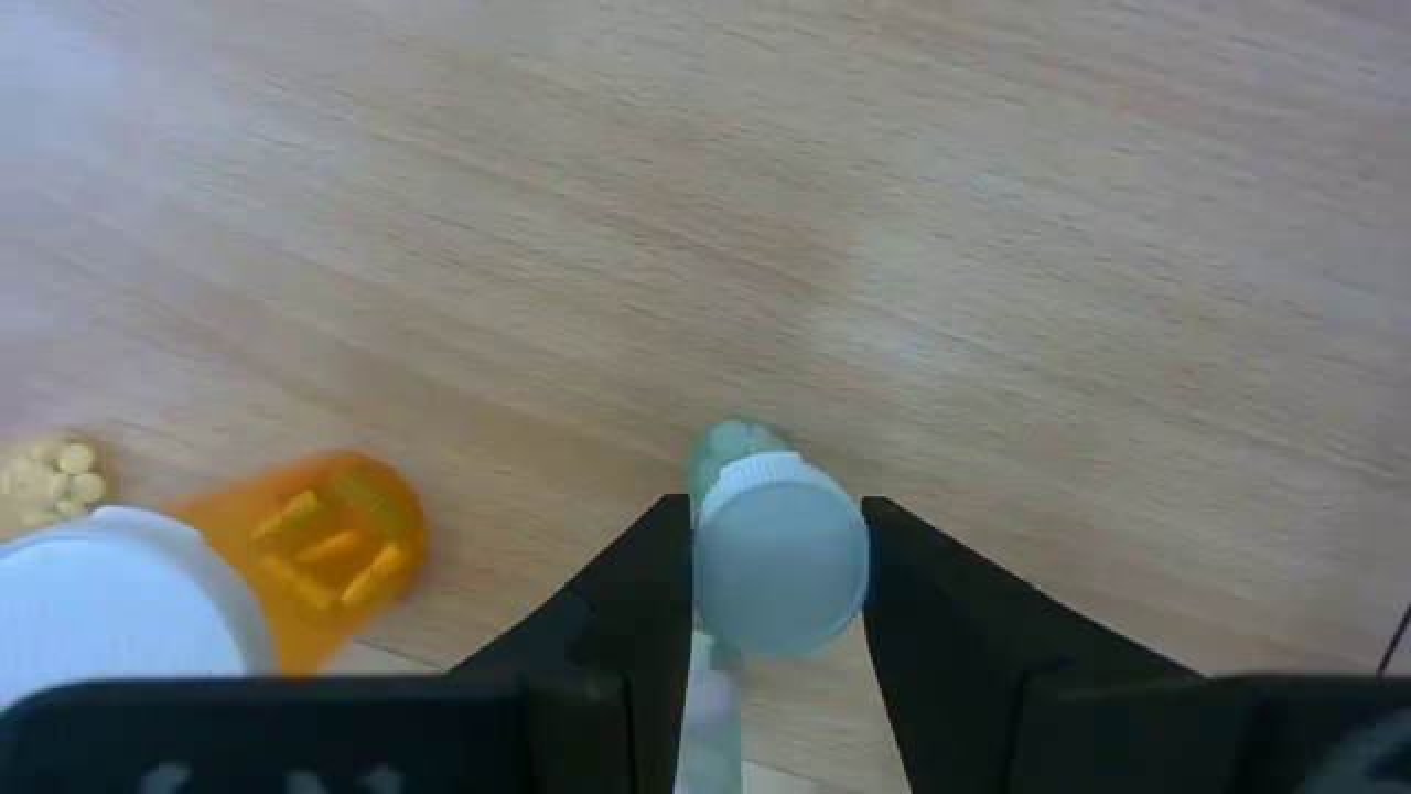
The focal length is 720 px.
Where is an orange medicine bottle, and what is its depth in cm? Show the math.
Pixel: (322, 541)
Edge pixels: (269, 470), (372, 616)
Apparent size = √((372 − 269)² + (616 − 470)²) = 179 px
Real size ≈ 3.7 cm
Depth = focal length × real size / apparent size = 720 × 3.7 / 179 = 14.9 cm
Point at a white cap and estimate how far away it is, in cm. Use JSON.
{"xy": [111, 629], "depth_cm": 9.8}
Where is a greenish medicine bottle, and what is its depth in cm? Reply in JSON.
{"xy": [770, 554], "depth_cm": 9.5}
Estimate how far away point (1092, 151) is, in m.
0.148
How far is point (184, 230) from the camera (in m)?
0.156
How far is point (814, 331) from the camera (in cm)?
15.6
